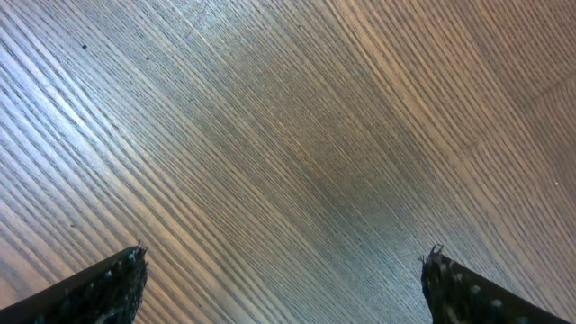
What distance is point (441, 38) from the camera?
145 mm

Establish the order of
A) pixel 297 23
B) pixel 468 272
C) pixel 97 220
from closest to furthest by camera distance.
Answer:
pixel 468 272
pixel 297 23
pixel 97 220

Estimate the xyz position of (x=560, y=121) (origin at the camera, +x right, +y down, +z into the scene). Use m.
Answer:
(0.146, -0.023, 0.155)

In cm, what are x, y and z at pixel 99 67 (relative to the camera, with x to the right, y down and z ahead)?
(-9.7, -4.9, 14.8)

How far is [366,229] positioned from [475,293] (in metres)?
0.099

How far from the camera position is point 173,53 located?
0.481 feet

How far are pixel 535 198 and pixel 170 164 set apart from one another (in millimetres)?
207

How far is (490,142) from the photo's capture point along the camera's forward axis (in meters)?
0.158

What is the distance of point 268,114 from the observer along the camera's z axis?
154mm

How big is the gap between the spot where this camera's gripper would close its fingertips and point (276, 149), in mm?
75

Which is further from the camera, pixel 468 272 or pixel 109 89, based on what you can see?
pixel 109 89

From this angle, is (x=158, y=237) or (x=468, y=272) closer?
(x=468, y=272)

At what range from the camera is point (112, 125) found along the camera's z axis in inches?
6.11

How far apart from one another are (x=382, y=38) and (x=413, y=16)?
0.059 feet

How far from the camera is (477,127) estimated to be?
0.156 meters

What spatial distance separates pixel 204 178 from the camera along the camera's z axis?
0.533ft

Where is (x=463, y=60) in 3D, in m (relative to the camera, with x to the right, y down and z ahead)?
(0.090, -0.052, 0.148)

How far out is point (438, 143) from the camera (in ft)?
0.517

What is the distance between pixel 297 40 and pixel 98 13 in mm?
99

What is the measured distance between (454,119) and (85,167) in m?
0.203

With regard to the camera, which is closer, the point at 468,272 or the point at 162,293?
the point at 468,272

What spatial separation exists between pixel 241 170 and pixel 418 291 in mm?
132

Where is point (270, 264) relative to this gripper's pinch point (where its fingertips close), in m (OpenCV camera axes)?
(-0.010, 0.027, 0.080)

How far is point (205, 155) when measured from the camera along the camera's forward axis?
0.159 meters

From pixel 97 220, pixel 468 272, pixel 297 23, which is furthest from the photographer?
pixel 97 220

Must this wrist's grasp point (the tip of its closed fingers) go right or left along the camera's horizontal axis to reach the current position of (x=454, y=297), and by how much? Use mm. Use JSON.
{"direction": "right", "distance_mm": 46}

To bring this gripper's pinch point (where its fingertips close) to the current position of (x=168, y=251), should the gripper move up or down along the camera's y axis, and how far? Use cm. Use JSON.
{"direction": "down", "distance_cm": 1.9}
